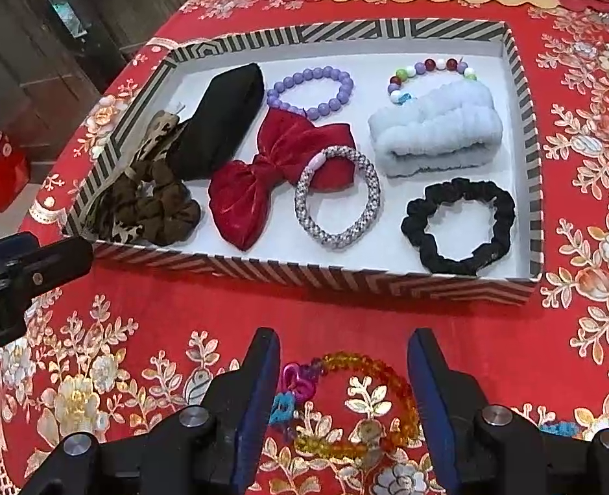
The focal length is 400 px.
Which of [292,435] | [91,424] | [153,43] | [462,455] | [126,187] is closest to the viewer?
[462,455]

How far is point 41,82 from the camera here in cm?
123.6

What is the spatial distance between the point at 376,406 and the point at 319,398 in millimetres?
31

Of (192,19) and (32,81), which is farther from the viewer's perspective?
(32,81)

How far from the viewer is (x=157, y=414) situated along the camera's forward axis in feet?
0.735

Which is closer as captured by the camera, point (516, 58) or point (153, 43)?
point (516, 58)

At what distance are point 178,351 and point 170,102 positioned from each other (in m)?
0.260

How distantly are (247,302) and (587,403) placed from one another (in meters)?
0.205

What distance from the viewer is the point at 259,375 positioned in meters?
0.098

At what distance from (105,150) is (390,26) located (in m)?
0.267

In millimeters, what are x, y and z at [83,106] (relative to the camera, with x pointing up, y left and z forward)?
(504, 814, 1234)

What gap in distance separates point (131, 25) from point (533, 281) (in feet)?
3.980

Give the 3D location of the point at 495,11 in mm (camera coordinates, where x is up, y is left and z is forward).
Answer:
(245, -192, 326)

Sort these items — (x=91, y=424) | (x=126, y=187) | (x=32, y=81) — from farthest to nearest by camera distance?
(x=32, y=81) > (x=126, y=187) > (x=91, y=424)

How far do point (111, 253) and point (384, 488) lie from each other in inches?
9.29

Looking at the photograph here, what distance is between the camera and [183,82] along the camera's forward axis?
15.31 inches

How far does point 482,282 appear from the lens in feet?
0.566

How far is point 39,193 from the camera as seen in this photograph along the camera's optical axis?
14.27 inches

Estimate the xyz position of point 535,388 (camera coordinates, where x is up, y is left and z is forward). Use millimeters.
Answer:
(-74, -117, 171)

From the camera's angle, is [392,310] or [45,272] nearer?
[45,272]

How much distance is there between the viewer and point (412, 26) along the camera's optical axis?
28.7 cm

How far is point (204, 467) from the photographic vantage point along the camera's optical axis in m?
0.069

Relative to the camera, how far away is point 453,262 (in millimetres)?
206
